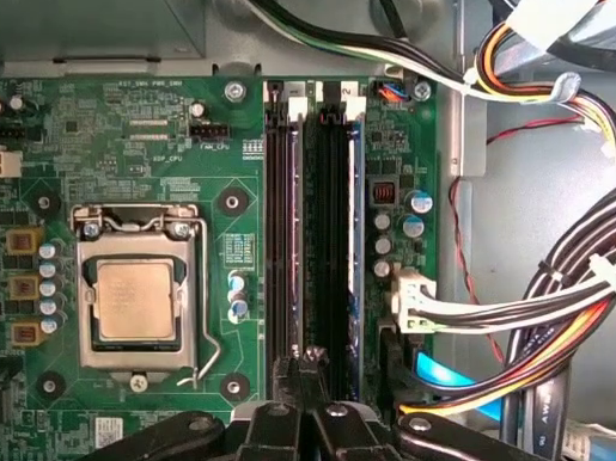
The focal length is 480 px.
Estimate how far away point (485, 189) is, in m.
0.20
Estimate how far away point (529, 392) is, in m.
0.14
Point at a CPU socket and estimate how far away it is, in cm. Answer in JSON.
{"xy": [142, 260], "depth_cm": 18.7}
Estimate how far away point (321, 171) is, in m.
0.18
